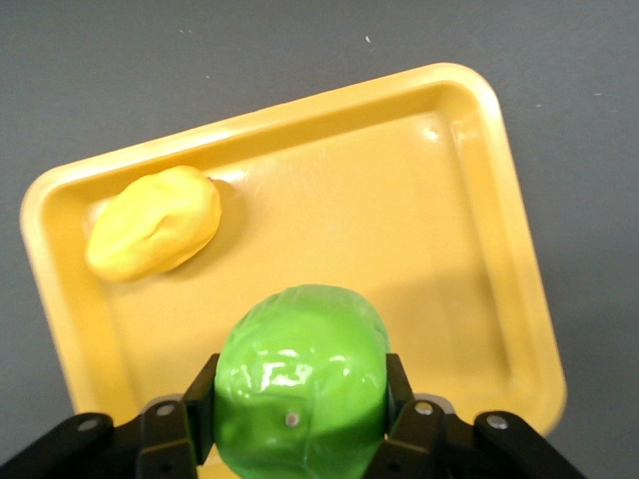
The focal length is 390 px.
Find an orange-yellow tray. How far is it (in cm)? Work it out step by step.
Pixel: (375, 189)
Edges: (58, 351), (530, 238)
Size in the image = √((530 - 58)² + (351 - 238)²) = 485 px
Physical size ≈ 33.2 cm
Depth = focal length × physical size / size in the image = 390 × 33.2 / 485 = 26.7 cm
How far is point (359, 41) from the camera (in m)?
0.29
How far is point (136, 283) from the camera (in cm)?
29.6
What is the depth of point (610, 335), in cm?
29.3
